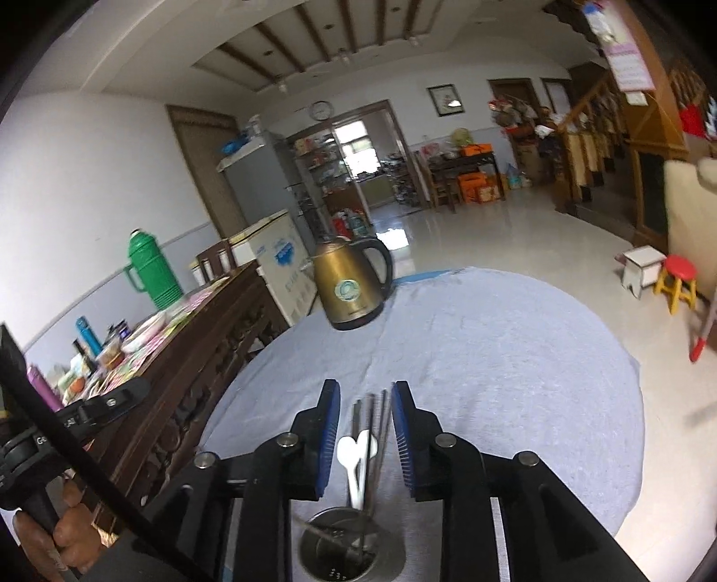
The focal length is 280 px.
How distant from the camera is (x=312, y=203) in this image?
327.4cm

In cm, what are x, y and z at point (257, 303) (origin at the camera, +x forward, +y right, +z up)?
(94.8, -38.3, 4.5)

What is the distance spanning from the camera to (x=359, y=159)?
424.0 cm

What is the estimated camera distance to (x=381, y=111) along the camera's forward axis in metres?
3.589

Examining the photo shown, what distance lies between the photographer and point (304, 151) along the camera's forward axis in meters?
3.904

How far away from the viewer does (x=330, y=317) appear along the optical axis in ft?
2.287

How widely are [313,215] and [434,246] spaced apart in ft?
4.871

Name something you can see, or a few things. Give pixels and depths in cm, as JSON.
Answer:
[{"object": "round counter", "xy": [493, 358], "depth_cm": 42.4}, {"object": "metal holder", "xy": [352, 543], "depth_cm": 24.4}]

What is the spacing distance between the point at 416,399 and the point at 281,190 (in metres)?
2.810

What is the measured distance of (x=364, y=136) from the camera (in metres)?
3.966

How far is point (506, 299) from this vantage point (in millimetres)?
541

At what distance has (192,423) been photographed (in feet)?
1.723

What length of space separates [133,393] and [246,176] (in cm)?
305.8

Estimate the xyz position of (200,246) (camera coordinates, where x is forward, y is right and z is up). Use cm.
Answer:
(201.8, -140.8, 60.5)

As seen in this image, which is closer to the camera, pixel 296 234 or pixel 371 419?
pixel 371 419

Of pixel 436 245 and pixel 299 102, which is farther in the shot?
pixel 299 102

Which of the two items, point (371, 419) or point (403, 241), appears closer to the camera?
point (371, 419)

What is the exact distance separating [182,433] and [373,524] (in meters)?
0.482
